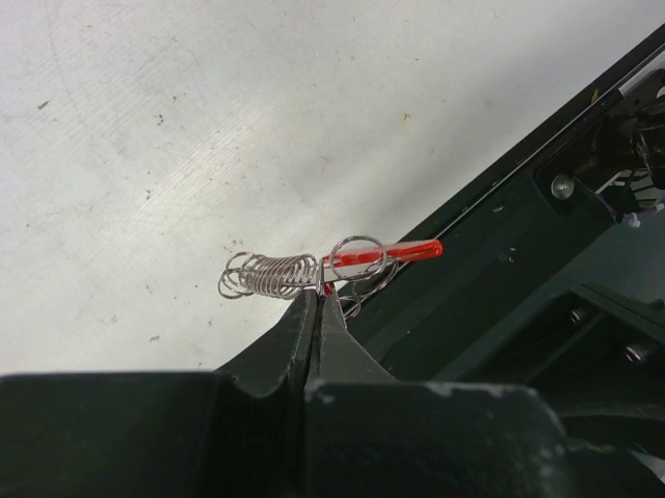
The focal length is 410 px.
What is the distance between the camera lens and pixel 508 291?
20.05 inches

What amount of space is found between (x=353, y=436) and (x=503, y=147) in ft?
1.670

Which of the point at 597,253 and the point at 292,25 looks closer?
the point at 292,25

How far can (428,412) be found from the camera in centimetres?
3.2

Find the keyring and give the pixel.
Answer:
[400, 251]

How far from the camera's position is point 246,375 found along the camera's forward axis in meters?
0.075

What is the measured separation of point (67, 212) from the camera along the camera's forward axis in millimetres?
424

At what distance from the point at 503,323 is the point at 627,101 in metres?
0.302

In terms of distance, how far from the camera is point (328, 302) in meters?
0.129

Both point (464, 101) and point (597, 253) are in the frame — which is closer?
point (464, 101)

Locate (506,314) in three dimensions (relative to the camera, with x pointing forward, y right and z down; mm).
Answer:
(514, 223, 77)

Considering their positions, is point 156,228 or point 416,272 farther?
point 416,272

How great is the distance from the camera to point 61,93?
0.405 metres

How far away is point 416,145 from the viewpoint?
1.518ft

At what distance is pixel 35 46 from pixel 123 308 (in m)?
0.276

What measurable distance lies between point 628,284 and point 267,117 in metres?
0.505

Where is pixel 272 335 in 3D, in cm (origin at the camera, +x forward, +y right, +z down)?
(10.0, -1.4, 2.0)

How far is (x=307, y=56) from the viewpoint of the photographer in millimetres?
430
